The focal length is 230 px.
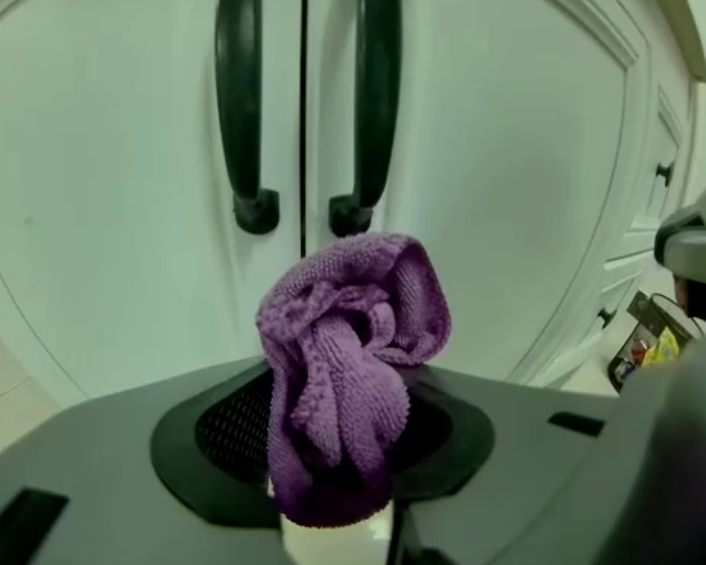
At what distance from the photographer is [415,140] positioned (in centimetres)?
8.0

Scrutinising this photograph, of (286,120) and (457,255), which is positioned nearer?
(286,120)

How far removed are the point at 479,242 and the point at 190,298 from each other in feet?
0.530

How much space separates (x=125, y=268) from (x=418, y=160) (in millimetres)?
149

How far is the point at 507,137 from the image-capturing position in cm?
9.9

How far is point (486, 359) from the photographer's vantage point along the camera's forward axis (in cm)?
22.6

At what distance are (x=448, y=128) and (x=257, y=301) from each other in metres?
0.120

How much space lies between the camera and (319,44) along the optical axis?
5.1 cm

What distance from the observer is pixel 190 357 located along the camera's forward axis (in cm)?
12.8

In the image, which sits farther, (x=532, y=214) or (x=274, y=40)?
(x=532, y=214)

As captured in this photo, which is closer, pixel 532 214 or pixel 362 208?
pixel 362 208

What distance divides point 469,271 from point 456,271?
0.011 metres

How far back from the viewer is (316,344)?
7.5 centimetres

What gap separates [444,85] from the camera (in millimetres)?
69

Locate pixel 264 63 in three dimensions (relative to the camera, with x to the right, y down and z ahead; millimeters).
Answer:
(-27, -72, 51)

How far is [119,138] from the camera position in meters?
0.052

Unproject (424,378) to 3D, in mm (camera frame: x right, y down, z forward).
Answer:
(27, 37, 86)

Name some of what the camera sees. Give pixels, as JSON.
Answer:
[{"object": "cloth", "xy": [348, 351]}]
